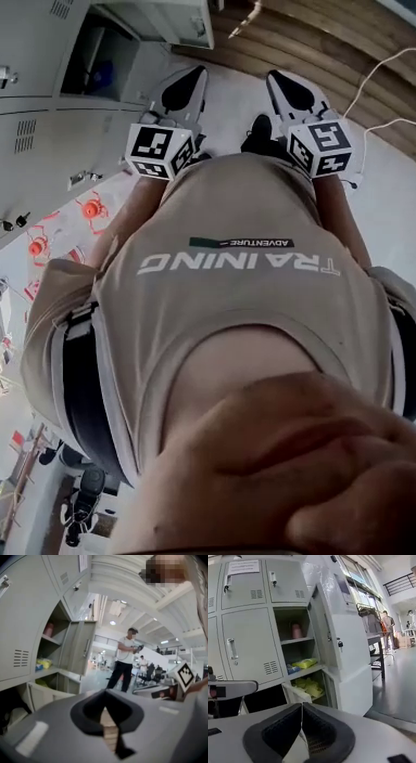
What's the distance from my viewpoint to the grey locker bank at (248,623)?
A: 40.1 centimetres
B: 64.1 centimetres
A
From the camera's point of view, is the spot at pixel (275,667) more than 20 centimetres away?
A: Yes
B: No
A
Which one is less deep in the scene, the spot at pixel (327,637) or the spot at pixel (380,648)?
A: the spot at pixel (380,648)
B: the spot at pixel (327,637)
B
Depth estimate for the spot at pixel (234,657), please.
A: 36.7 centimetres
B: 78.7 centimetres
A
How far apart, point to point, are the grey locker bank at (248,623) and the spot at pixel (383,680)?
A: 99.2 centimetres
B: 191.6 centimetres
B
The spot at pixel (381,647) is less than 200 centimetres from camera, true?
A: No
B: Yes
B
